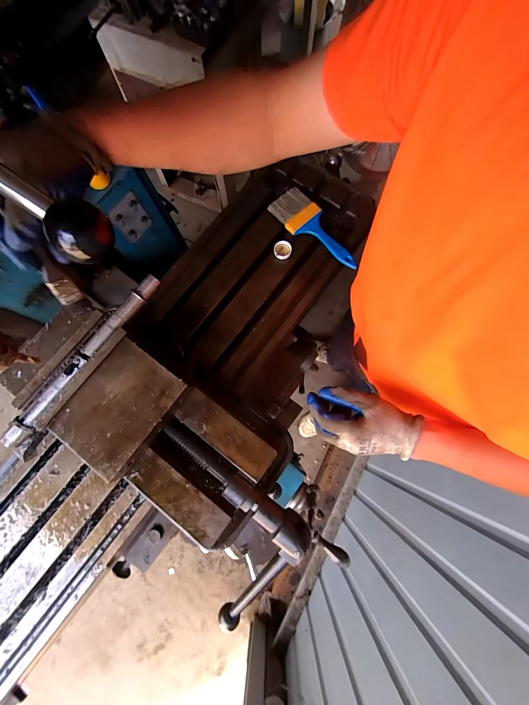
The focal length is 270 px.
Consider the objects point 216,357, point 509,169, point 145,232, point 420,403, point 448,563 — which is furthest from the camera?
point 145,232

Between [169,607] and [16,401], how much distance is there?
1287 millimetres

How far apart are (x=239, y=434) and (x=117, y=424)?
15.7 centimetres

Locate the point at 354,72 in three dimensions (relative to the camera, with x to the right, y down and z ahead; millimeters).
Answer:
(78, -242, 238)

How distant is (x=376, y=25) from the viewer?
0.217m

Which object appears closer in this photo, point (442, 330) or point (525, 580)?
point (442, 330)

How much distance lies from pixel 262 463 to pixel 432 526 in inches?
22.43

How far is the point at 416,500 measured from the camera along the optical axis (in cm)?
76.3

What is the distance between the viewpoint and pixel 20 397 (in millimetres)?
353

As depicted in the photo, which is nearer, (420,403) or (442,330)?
(442,330)

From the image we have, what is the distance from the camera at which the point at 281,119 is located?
31.4cm

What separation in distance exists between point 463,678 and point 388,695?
1.037ft

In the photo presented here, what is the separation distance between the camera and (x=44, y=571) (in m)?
0.413

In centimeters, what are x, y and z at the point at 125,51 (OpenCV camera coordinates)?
(-48.5, -105.1, 95.8)

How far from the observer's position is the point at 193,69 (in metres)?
0.972

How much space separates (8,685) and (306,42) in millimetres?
2882

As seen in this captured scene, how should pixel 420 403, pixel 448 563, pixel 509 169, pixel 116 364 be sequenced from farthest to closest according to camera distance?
pixel 448 563, pixel 420 403, pixel 116 364, pixel 509 169

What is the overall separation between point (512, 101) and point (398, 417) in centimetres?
30.3

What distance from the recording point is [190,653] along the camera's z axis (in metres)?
1.129

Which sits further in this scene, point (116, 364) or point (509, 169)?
point (116, 364)

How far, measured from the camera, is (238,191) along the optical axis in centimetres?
54.0

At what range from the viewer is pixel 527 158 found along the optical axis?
0.162 metres

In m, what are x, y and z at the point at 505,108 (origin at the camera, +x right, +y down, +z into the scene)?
(0.146, -0.148, 0.166)
